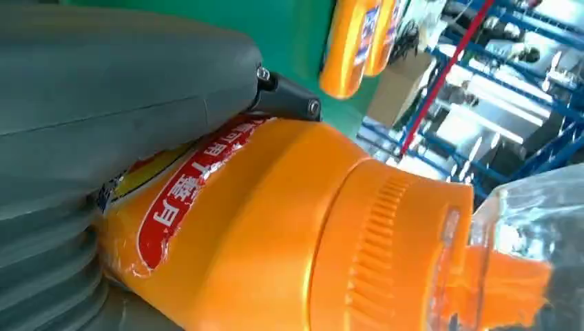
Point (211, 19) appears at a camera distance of 29.0 cm.
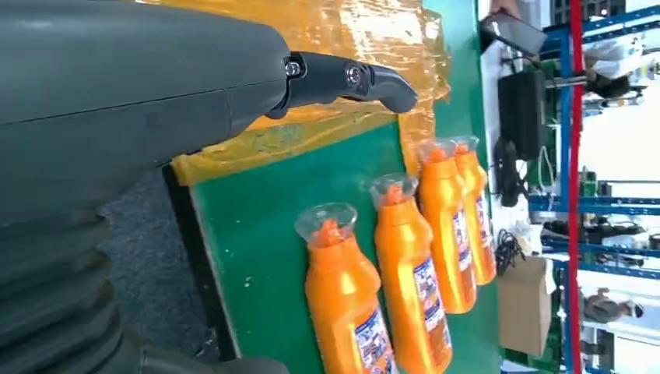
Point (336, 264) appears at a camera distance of 33.0 cm.
